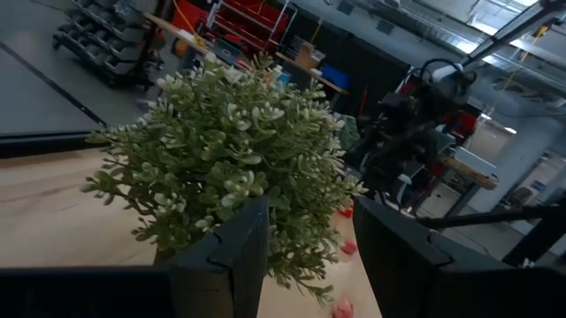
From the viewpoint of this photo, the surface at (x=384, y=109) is 587mm away.
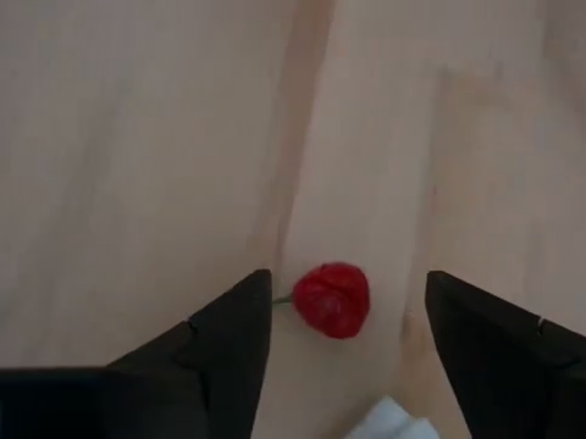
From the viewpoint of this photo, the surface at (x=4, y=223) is 133mm away.
